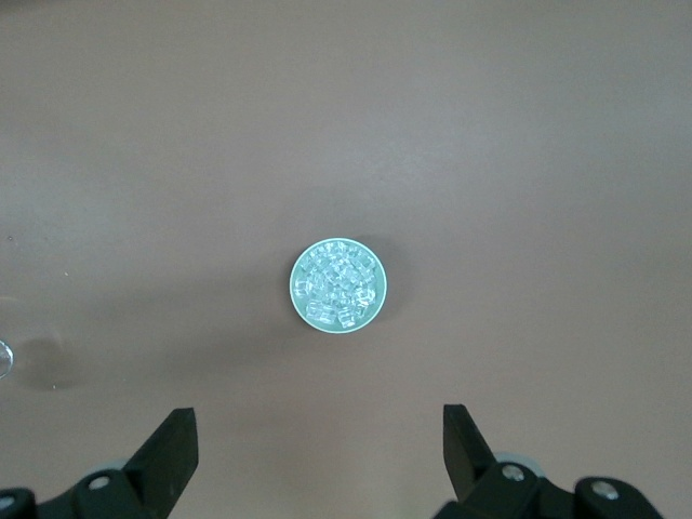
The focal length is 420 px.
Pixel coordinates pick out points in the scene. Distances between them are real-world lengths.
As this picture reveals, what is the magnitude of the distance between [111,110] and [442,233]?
1.684 ft

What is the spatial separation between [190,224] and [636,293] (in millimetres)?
691

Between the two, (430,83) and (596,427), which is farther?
(596,427)

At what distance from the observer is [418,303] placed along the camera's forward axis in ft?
2.102

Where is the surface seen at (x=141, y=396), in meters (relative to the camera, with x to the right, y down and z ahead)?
(-0.324, 0.211, 0.650)

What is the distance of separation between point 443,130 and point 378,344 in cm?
33.5

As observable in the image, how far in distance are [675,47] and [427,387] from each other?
619mm

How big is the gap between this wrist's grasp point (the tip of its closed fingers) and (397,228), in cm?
48.2

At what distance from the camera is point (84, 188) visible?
609 millimetres

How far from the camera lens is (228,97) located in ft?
1.962

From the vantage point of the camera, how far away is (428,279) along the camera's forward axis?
636mm

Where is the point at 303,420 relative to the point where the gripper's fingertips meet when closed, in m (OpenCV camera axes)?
(-0.060, 0.192, 0.496)

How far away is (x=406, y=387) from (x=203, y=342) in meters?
0.322

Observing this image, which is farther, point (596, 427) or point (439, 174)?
point (596, 427)

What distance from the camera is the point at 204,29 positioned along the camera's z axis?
0.586m

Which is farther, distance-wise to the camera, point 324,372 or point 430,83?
point 324,372

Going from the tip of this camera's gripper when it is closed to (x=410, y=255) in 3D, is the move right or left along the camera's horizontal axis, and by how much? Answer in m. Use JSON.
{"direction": "right", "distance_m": 0.104}

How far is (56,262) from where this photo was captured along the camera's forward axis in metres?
0.622

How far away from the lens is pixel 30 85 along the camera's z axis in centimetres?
59.0

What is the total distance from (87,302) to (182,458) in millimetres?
601

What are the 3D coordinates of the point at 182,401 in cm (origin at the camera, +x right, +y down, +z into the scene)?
(-26.0, 22.0, 65.2)

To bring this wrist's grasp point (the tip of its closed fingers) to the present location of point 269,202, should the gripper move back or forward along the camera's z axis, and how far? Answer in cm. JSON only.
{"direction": "forward", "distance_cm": 45.4}

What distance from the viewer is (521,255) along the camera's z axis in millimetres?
635

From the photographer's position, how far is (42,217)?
2.012 feet

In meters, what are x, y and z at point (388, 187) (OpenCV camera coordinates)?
(0.060, -0.109, 0.619)
